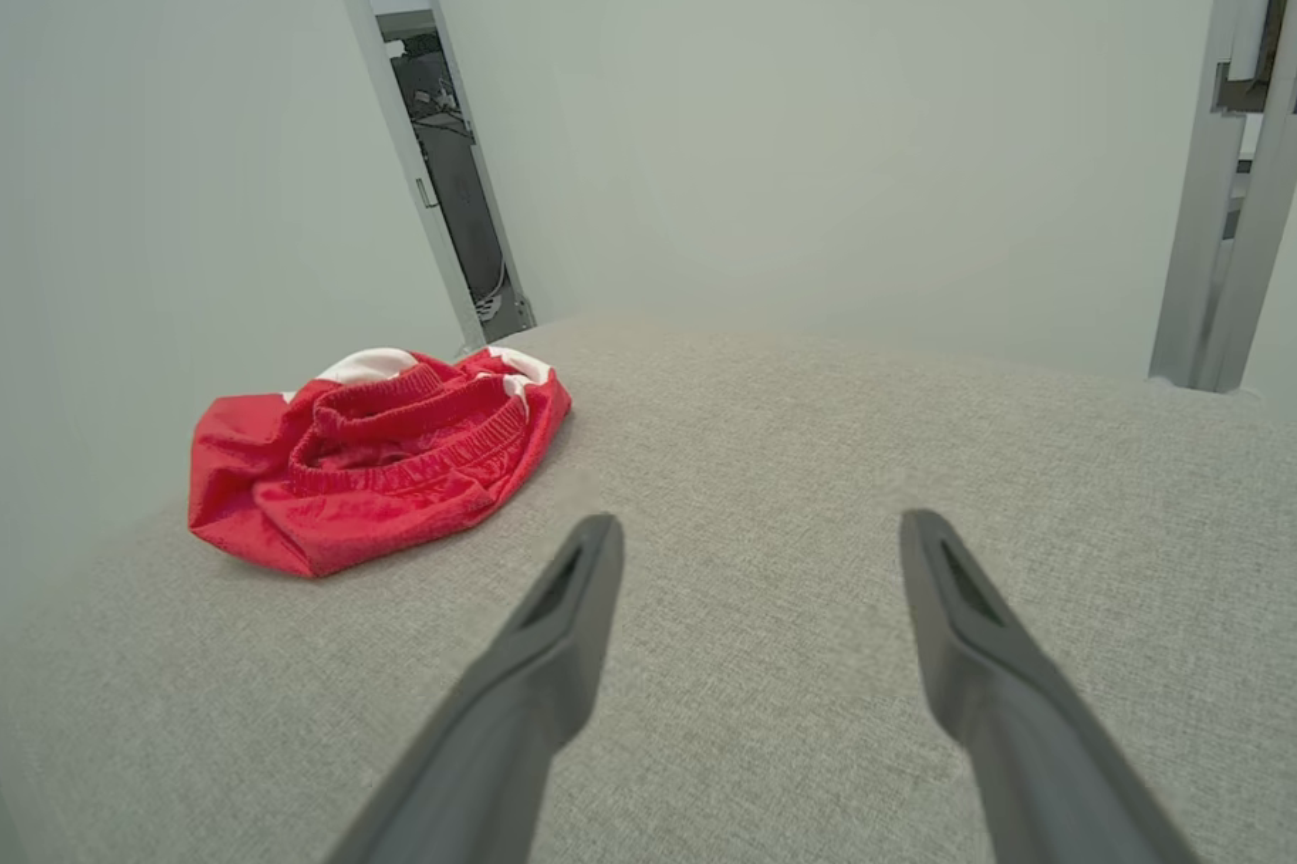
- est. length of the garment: 199 mm
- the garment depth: 374 mm
